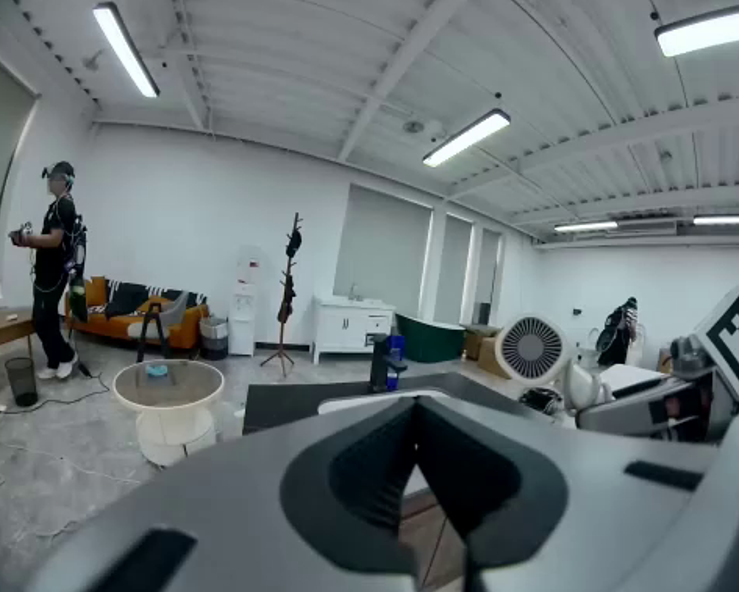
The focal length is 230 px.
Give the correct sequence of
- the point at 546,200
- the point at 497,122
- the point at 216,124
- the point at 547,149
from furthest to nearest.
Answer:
the point at 546,200, the point at 216,124, the point at 547,149, the point at 497,122

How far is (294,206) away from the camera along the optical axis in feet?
9.785

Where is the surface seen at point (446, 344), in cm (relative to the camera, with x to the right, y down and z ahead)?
(109.8, 72.0, 326.9)

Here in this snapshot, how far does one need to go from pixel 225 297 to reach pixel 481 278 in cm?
420.8

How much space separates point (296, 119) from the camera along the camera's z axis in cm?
235.6

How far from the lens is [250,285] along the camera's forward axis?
265.1 cm

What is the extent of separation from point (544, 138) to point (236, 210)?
11.905 ft

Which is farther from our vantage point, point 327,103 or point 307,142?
point 307,142

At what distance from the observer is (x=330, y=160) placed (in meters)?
3.061

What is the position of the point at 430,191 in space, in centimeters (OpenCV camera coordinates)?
(91.5, -164.5, 338.0)

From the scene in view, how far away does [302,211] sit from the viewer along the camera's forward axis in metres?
3.024

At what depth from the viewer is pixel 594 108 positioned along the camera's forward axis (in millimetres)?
1076

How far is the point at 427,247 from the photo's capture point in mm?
3776

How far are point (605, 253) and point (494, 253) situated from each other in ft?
7.709

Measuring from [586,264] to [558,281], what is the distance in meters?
0.741

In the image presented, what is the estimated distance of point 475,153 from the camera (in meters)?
2.402

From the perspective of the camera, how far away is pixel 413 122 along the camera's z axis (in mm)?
1714

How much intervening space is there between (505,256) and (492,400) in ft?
14.375

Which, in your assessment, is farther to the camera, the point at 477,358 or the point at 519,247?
the point at 519,247

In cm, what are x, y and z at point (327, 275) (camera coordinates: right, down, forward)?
(-57.6, -27.3, 321.8)

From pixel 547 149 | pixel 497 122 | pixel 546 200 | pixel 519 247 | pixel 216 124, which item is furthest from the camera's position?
pixel 519 247

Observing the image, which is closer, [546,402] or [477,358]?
[546,402]

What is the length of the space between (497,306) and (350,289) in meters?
2.985
